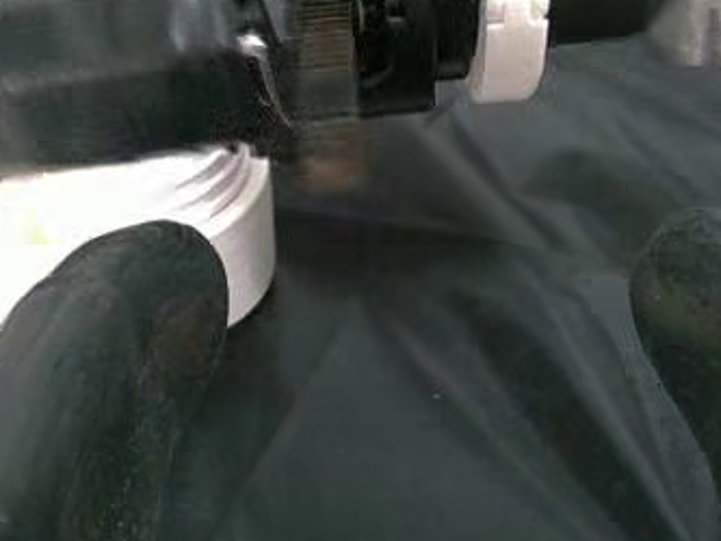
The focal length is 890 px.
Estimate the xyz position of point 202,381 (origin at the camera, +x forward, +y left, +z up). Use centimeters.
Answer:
(9.4, 1.7, -1.2)

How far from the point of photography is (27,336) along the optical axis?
0.068m

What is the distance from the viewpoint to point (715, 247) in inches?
3.25

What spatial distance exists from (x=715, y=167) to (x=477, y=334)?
0.308 feet

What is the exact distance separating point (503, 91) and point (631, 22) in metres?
0.026

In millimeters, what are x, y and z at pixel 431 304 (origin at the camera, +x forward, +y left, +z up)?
(202, -16, -7)

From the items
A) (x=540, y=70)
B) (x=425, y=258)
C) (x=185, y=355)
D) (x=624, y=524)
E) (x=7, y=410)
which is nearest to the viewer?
(x=7, y=410)

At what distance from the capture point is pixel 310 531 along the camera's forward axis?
16.4 centimetres

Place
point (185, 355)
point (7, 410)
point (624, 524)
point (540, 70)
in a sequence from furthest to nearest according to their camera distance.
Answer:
point (624, 524), point (540, 70), point (185, 355), point (7, 410)

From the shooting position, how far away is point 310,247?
214mm

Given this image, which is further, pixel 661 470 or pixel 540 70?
pixel 661 470

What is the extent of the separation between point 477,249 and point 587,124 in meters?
0.062

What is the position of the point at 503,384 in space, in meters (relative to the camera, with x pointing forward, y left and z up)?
(0.188, -0.030, -0.024)

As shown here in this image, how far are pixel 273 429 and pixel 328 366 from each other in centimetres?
2.0

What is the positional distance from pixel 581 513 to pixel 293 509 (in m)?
0.055

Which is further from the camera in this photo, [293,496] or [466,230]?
[466,230]

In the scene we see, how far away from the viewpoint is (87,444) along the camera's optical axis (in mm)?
65

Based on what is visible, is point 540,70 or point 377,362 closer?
point 540,70

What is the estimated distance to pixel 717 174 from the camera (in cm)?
23.8

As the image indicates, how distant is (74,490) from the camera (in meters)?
0.063

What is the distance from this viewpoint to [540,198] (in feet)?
0.745

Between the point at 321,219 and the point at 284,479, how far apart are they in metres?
0.072

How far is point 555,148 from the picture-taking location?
24.1cm
